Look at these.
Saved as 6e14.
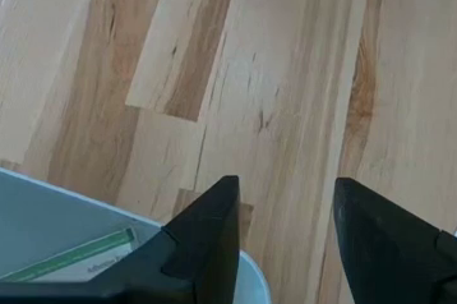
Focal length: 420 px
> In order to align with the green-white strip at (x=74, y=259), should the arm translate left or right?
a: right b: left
b
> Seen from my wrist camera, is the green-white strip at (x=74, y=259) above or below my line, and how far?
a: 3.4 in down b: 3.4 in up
a
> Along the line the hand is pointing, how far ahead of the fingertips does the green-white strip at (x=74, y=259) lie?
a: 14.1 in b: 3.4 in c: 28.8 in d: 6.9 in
b
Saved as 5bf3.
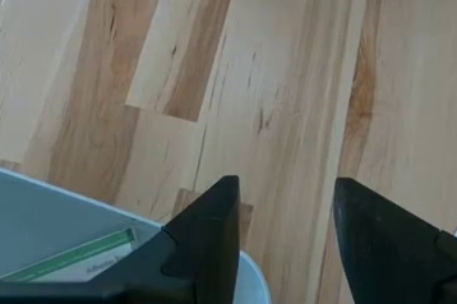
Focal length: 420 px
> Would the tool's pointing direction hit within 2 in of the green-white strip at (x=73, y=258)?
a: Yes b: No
b
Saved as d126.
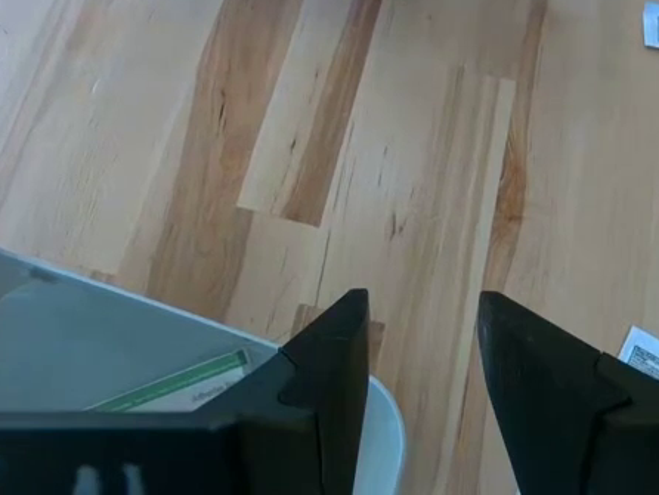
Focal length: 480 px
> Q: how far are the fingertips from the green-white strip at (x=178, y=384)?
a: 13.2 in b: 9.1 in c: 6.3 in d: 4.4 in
c
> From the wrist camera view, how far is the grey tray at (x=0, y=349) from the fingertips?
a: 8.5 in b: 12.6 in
a
